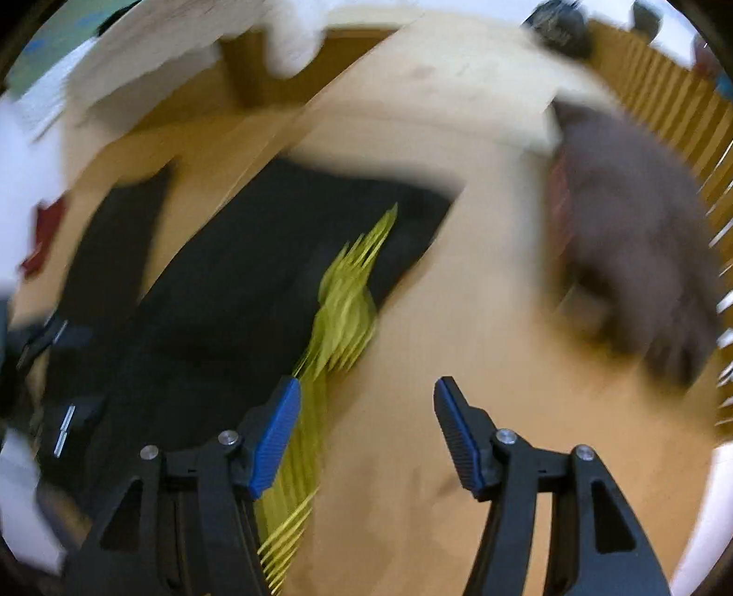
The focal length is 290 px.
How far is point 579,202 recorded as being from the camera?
0.666 ft

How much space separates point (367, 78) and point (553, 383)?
0.589m

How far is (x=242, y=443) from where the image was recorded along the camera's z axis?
0.073m

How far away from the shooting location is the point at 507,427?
7.85 inches

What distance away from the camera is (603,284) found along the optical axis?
0.178m

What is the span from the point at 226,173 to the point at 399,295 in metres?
0.303

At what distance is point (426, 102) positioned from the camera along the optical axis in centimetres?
39.5

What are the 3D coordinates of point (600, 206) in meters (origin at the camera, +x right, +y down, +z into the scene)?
(0.218, -0.089, 0.193)

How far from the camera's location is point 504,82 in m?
0.452

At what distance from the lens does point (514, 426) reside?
0.199m

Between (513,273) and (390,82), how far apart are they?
0.437 meters

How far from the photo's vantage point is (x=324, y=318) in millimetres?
220

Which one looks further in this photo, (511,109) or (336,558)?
(511,109)

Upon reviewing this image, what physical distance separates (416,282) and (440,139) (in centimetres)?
23.2

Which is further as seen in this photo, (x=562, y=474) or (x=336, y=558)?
(x=336, y=558)

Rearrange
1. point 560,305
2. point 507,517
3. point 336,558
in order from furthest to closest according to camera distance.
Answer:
point 560,305
point 336,558
point 507,517

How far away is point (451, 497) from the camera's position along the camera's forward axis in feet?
0.591

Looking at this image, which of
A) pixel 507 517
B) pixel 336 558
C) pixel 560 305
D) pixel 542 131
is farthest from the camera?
pixel 542 131

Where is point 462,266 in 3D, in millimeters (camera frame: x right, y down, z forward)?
(91, -30, 263)

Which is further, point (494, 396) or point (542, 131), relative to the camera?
point (542, 131)

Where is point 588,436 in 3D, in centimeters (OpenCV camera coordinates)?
(20.7, 12.5, 18.5)

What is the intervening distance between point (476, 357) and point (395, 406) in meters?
0.079

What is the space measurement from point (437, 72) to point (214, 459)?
68.5cm
